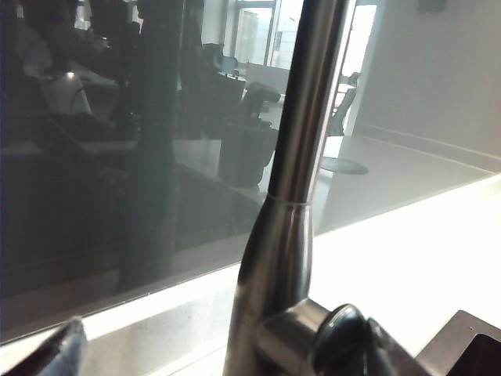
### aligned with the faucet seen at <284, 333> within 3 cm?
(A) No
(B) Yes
A

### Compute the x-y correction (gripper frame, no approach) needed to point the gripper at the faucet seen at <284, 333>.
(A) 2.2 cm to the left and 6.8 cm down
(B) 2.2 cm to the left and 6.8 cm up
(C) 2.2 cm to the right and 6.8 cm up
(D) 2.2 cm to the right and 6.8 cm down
D

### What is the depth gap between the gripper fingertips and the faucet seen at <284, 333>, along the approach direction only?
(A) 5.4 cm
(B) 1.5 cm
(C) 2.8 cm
A

